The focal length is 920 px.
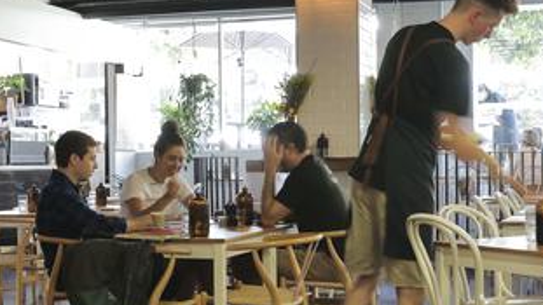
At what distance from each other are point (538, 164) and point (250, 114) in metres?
7.64

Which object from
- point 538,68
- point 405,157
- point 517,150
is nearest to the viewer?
point 405,157

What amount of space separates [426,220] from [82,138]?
215 cm

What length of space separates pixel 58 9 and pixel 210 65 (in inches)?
137

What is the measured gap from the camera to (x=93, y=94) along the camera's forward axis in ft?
53.1

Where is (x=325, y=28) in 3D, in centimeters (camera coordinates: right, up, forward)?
(55, 125, 921)

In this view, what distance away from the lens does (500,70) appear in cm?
1604

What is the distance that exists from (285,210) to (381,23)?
10.9m

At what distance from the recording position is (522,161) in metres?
10.2

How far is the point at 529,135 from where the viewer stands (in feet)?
32.9

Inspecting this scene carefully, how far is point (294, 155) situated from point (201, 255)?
3.32 feet

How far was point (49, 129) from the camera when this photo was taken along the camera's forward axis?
13.9 meters

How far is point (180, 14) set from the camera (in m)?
16.1

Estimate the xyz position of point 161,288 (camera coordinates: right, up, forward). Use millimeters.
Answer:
(-512, -634, 4296)

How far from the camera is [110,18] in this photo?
1615cm

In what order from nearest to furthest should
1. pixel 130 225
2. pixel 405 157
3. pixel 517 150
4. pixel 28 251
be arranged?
pixel 405 157 → pixel 130 225 → pixel 28 251 → pixel 517 150

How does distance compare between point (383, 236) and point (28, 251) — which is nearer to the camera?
point (383, 236)

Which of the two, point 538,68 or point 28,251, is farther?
point 538,68

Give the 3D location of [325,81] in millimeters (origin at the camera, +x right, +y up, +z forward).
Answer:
(544, 719, 9174)

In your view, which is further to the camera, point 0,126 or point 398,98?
point 0,126

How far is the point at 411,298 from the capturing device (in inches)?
152

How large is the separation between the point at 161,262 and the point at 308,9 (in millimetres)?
5275

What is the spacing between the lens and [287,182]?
5100 mm
